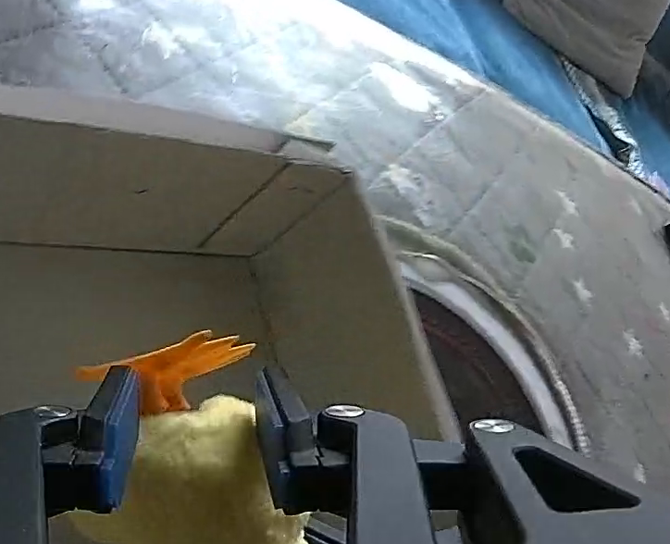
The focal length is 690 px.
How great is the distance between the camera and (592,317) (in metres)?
0.479

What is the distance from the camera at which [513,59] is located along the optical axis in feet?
5.267

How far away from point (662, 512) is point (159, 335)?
0.200 metres

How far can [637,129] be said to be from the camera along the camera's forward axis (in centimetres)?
191.9

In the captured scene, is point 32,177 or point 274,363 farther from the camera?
point 274,363

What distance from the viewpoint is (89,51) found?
0.299 meters

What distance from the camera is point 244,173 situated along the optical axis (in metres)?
0.232

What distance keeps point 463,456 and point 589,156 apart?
0.595 metres

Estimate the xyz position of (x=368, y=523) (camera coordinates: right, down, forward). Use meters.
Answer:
(0.005, 0.030, 0.078)

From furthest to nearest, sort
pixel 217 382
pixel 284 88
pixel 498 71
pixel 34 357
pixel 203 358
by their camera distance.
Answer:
pixel 498 71 > pixel 284 88 > pixel 217 382 > pixel 34 357 > pixel 203 358

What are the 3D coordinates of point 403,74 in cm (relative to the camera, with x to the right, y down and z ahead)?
(5.1, -13.8, 47.2)

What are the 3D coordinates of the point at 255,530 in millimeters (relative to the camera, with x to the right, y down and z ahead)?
(-15, 57, 142)

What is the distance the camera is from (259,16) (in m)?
0.400

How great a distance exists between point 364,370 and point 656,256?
49.6cm

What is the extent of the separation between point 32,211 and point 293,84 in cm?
21.0

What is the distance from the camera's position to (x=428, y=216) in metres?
0.407

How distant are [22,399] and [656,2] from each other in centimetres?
220.9

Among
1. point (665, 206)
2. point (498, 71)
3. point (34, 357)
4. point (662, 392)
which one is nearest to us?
point (34, 357)

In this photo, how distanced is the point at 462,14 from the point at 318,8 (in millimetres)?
1228

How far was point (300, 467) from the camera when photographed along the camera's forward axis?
0.353ft

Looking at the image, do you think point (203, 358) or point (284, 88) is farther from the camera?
point (284, 88)

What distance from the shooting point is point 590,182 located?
0.602m

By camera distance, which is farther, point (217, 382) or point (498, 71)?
point (498, 71)
